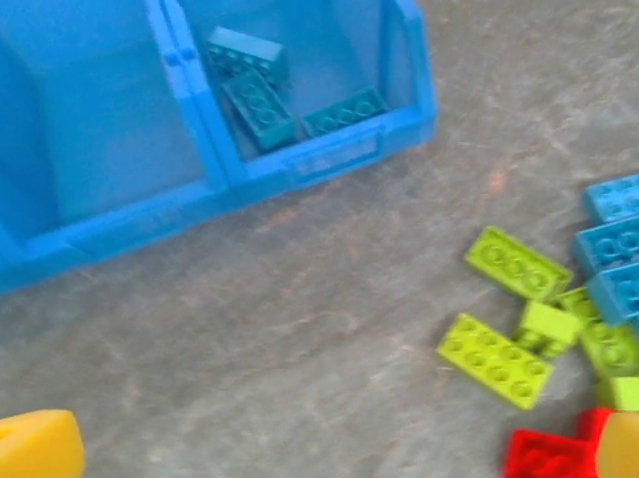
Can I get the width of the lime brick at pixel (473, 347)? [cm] 3.2 cm
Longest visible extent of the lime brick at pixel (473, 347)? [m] 0.065 m
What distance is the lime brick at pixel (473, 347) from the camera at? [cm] 33.1 cm
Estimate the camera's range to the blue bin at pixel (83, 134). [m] 0.445 m
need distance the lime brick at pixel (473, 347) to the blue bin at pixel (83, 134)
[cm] 36.1 cm
